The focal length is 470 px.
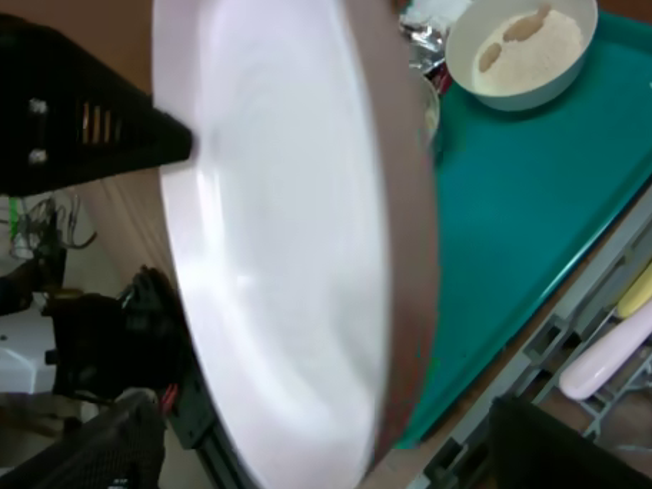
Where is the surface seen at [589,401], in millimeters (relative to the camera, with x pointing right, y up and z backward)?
(182, -108, -317)

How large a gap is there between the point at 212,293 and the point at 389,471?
25.9 cm

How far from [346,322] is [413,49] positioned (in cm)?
38.0

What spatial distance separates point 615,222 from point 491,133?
0.134 m

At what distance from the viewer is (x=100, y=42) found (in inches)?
31.61

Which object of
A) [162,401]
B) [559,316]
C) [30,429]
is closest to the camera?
[559,316]

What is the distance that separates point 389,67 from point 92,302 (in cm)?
43.7

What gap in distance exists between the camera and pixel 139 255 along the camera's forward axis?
67.0 cm

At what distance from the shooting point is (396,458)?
15.17 inches

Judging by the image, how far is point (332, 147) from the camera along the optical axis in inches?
5.21

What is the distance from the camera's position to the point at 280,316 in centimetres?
18.2

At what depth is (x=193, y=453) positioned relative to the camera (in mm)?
485

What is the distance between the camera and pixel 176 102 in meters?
0.211

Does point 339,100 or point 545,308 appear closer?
point 339,100

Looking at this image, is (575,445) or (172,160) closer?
(575,445)

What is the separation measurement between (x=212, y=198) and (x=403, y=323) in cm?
15.7

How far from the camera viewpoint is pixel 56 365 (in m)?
0.393

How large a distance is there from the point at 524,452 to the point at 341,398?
0.234 ft

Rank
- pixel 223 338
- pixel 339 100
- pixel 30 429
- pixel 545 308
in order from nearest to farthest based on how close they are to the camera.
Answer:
pixel 339 100
pixel 223 338
pixel 545 308
pixel 30 429

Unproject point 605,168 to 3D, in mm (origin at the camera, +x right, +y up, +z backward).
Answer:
(221, 61, -365)

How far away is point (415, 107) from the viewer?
0.270ft

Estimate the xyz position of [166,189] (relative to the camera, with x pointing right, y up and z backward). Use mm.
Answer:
(-79, 27, -230)
